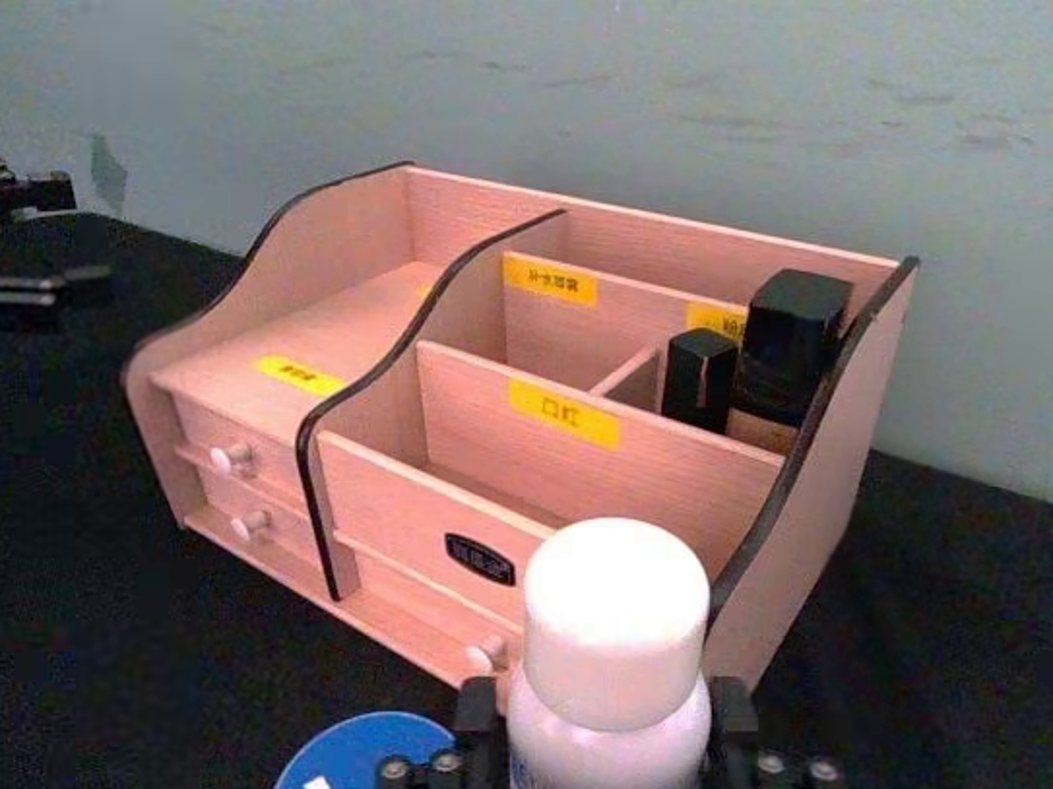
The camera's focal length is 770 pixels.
Side to side, the width of the cap at <617, 590> is about 3 cm.
The 3D distance between the white bottle at <607, 706> and the cap at <617, 590> comes to 2 cm.
